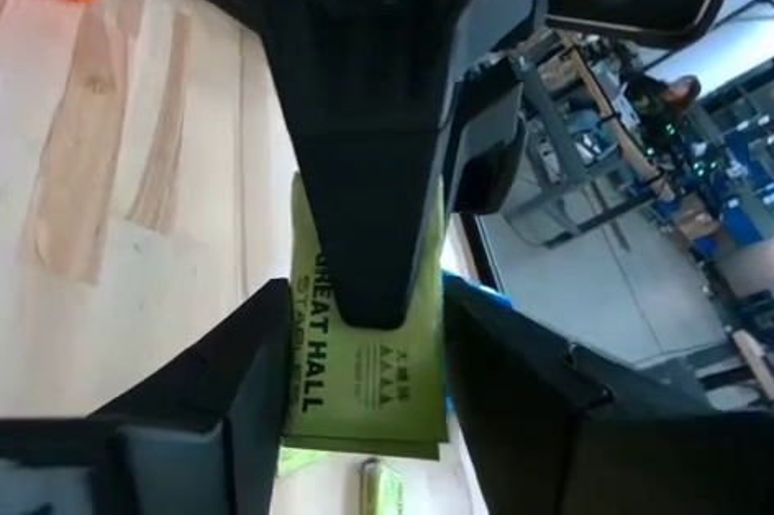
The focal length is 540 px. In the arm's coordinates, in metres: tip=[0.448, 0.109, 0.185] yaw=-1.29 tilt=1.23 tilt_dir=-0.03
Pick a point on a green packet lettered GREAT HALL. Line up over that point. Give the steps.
Green packet lettered GREAT HALL: at (361, 368)
Spot straight below the gripper: (379, 307)
Offset right in the picture ≈ -0.008 m
Offset up in the picture ≈ -0.017 m
Picture right, in the arm's axes = (cos(yaw), sin(yaw)) = (cos(-1.29), sin(-1.29)) = (0.277, -0.961)
Picture up, in the arm's axes = (-sin(yaw), cos(yaw)) = (0.961, 0.277)
Move = offset right × picture right + offset up × picture up = -0.008 × (0.277, -0.961) + (-0.017) × (0.961, 0.277) = (-0.019, 0.003) m
Goal = tip + move = (0.448, 0.109) + (-0.019, 0.003) = (0.429, 0.112) m
Distance to move = √((-0.019)² + 0.003²) = 0.019 m
Lined up before the move (within 0.02 m)? 0.019 < 0.02, so yes
